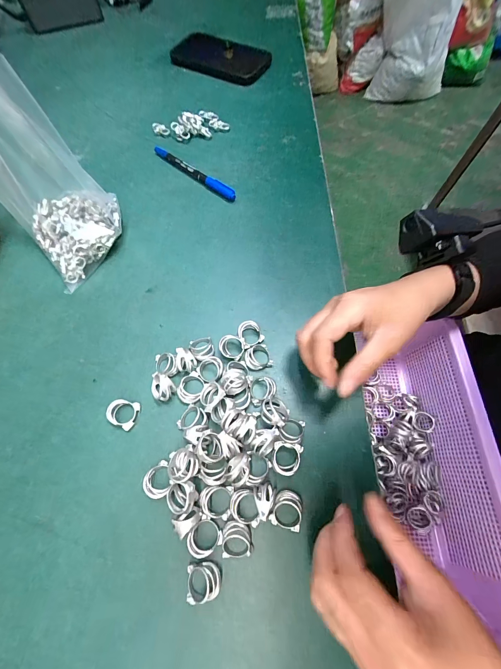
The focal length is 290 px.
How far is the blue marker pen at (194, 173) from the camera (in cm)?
37.0
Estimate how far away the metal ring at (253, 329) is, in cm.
27.8
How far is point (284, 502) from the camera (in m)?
0.214
